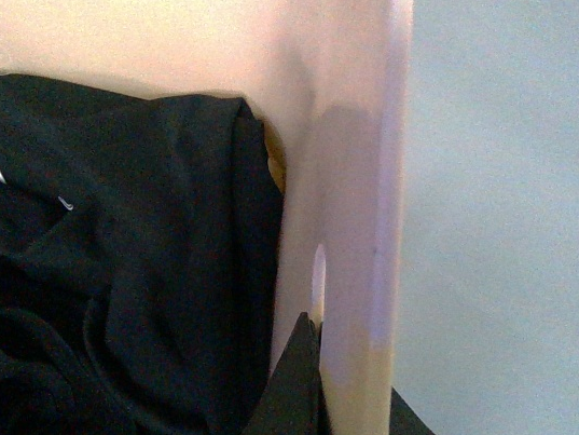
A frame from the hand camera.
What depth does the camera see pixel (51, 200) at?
Estimated at 20.5 cm.
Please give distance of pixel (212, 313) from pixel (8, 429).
Close to 10.5 cm.
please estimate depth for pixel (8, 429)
Somewhere near 17.9 cm.
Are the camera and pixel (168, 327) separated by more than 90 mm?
Yes.
